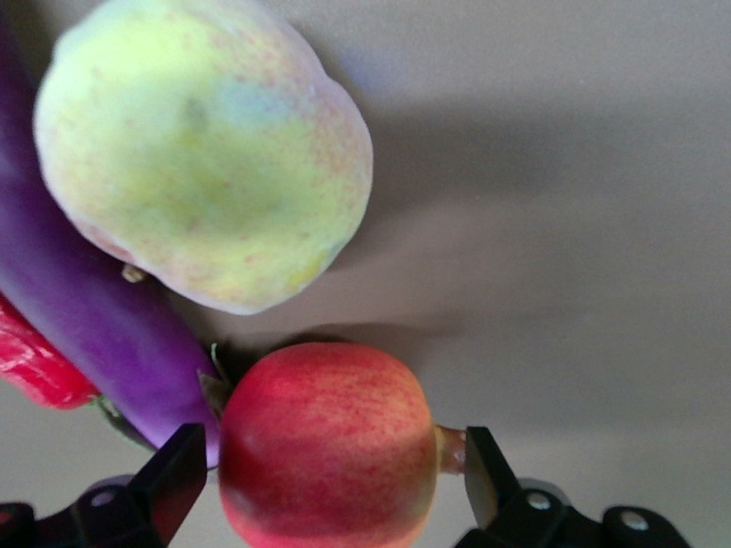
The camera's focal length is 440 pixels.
**Is the red chili to the gripper's left or to its right?**
Hmm, left.

**State the lateral offset of the purple eggplant with respect to the gripper tips.**
Best guess: 7.1 centimetres left.

**Vertically, in the gripper's view, how far is the purple eggplant from the jaws' center line?**
Estimate: 4.5 centimetres up.

**Estimate the straight-line distance from the gripper tips to the apple at pixel column 203, row 151.**
It's 11.8 centimetres.

**Gripper-frame vertical error to the red chili?**
I'd say 3.0 centimetres up.

